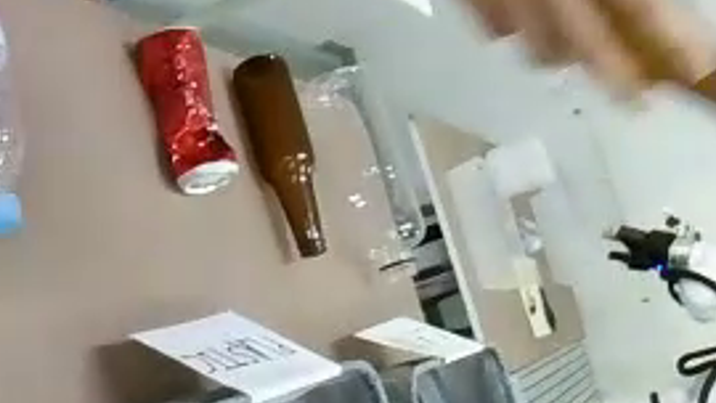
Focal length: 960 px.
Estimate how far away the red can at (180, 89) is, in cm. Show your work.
Physical span: about 13.1 cm
Opposite edges: (162, 33), (212, 189)
Span in the image = sqrt((212 - 162)^2 + (189 - 33)^2) = 164 px
Depth = focal length * physical span / span in the image = 960 * 13.1 / 164 = 76.7 cm
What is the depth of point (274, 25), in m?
3.657
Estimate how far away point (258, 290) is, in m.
0.815
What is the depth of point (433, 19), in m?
3.656
